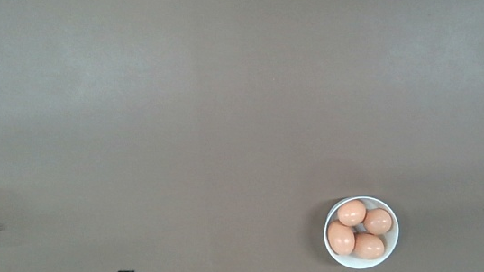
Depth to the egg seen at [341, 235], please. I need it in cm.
54.6
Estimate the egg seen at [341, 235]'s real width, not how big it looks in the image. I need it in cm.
4.2
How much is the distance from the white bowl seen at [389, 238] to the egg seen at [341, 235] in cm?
7.9
